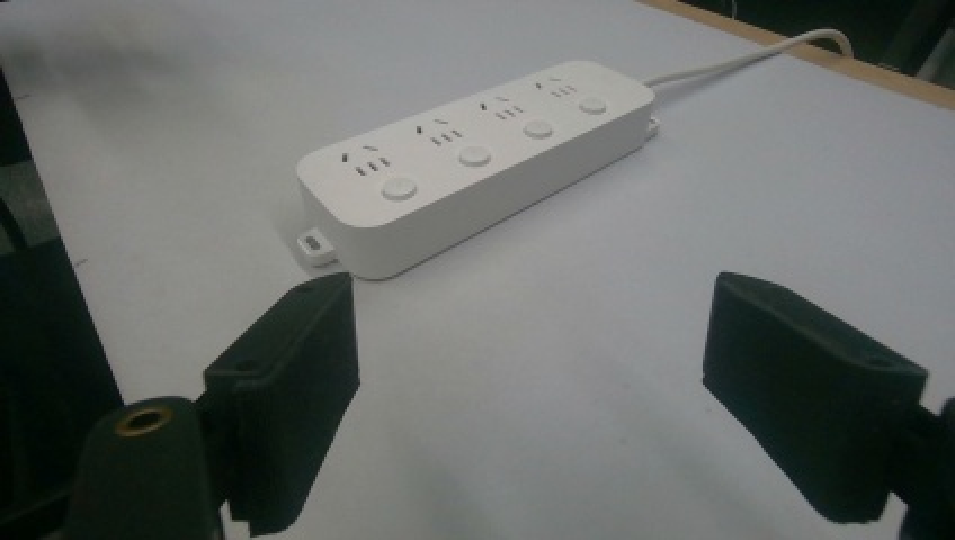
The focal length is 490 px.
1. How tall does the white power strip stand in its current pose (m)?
0.03 m.
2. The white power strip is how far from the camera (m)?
0.21 m.
